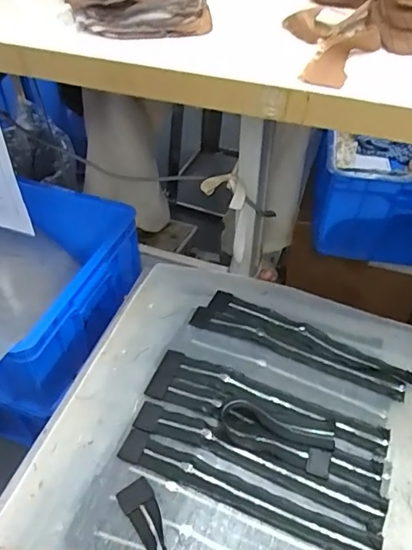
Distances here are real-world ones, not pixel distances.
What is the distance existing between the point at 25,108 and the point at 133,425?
1.097 metres

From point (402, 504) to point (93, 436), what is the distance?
1.173 ft

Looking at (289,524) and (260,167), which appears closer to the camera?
(289,524)

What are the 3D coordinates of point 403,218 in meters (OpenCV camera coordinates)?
(0.367, -0.106, 0.910)

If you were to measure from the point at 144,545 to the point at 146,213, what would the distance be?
92.1cm

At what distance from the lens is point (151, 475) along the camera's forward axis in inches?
20.85

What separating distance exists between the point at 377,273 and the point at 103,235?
0.619m

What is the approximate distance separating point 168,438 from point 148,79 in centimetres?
41.5

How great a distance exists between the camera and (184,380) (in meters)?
0.618

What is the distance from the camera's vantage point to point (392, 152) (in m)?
1.291

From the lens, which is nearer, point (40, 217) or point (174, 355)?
point (174, 355)

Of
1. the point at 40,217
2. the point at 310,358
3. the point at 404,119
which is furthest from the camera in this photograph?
the point at 40,217

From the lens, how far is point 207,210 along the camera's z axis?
1632mm

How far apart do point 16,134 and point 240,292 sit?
0.904m

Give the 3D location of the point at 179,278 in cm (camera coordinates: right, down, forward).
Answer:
(-4.2, 0.5, 77.7)

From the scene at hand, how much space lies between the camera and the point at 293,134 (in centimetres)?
99.7

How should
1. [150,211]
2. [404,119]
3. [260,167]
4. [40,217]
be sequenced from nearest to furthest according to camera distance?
[404,119] < [260,167] < [40,217] < [150,211]

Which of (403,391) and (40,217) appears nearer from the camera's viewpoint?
(403,391)

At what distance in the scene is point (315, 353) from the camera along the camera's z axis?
0.660m

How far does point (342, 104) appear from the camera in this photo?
0.501m

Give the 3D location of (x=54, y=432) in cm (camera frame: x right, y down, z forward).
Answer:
(-18.4, 19.1, 58.3)

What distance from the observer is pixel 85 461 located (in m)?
0.553

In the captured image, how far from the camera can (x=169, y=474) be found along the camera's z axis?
0.530m
